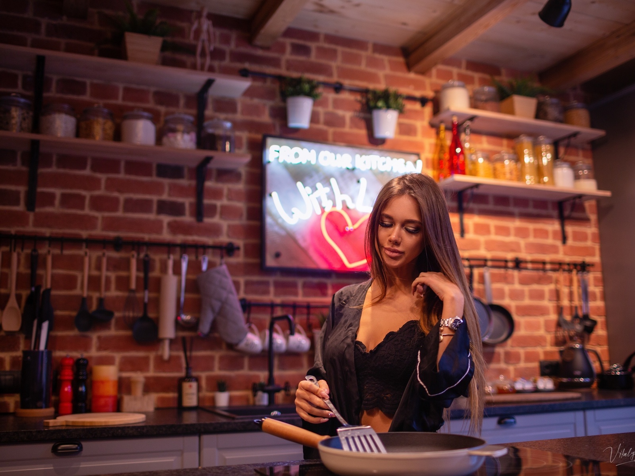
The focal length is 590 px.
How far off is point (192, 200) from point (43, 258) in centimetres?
72

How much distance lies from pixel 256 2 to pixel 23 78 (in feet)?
3.79

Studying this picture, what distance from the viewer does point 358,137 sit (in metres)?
3.30

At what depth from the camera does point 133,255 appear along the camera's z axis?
2.70 m

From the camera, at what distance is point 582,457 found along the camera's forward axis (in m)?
1.31

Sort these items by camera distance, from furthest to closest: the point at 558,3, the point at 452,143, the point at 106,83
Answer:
the point at 452,143, the point at 106,83, the point at 558,3

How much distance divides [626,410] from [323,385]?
87.7 inches

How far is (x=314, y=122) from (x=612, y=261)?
81.4 inches

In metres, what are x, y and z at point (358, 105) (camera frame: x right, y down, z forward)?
(0.23, -0.75, 3.33)

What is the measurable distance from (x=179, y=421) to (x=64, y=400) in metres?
0.58

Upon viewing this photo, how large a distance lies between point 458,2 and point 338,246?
138 cm

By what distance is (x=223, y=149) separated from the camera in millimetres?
2811

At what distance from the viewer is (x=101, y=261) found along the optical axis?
2678 mm

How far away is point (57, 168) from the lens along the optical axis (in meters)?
2.68

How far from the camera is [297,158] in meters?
3.08

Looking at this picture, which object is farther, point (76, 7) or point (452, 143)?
point (452, 143)

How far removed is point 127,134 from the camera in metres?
2.68

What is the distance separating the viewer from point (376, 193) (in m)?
3.25

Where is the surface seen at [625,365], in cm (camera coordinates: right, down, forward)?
(177, 73, 339)

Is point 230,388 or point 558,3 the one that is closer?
point 558,3

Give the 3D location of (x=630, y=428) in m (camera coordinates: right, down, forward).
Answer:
(1.56, 0.95, 2.95)

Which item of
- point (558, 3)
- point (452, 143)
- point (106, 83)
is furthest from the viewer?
point (452, 143)
